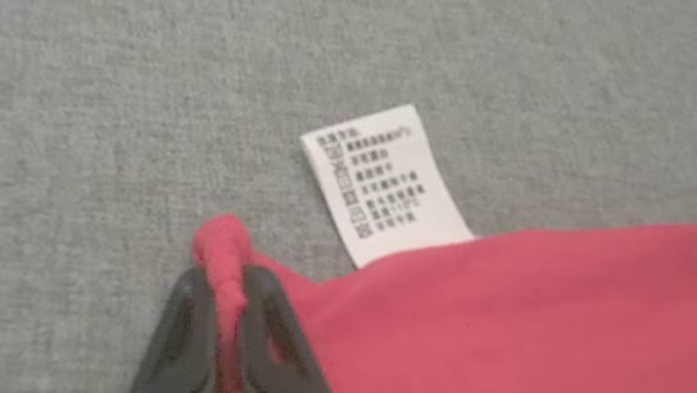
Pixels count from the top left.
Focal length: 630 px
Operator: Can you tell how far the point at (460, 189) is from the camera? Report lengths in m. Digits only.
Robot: 0.132
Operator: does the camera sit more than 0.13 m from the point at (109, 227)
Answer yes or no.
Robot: No.
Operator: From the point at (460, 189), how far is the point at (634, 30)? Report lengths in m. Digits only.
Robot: 0.091
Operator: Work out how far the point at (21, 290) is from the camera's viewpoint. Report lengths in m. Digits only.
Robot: 0.086
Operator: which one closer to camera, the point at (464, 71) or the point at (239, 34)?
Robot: point at (239, 34)
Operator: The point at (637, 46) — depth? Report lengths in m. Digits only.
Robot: 0.186
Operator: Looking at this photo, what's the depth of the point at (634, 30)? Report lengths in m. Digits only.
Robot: 0.190
